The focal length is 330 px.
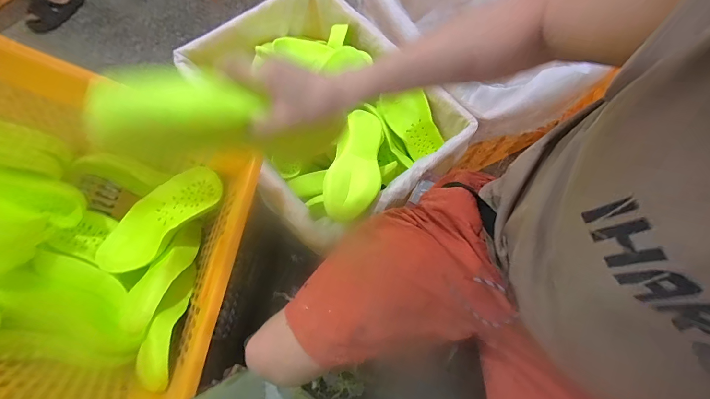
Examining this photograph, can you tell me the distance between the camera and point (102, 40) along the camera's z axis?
1.464m

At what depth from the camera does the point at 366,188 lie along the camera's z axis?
694 millimetres

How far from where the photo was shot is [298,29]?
100.2 centimetres

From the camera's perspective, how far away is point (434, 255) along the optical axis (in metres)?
0.446

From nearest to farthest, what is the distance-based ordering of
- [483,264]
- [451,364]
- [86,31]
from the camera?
[483,264]
[451,364]
[86,31]

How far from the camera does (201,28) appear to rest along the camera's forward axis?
1.513 metres

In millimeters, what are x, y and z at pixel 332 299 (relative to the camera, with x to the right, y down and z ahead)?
(-31, 137, 443)

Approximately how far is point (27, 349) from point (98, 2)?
163.6 cm

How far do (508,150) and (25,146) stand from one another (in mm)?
1286

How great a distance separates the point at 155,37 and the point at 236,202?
4.293 feet

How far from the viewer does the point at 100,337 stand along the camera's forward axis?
660 millimetres

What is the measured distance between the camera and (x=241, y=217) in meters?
0.598

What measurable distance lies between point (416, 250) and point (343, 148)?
320 millimetres

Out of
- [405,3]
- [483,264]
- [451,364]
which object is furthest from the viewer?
[405,3]

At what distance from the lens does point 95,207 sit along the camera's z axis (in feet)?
2.445

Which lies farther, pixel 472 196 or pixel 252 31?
pixel 252 31

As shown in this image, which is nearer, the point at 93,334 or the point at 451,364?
the point at 93,334

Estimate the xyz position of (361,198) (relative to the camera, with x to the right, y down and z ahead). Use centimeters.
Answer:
(1.5, -0.2, 68.4)

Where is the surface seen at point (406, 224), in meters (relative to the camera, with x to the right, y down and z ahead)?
(0.077, 0.037, 0.489)

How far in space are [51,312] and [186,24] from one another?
1.322 meters

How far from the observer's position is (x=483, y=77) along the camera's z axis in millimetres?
385

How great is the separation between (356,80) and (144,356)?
0.589m

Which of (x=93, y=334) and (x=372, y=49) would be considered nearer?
(x=93, y=334)
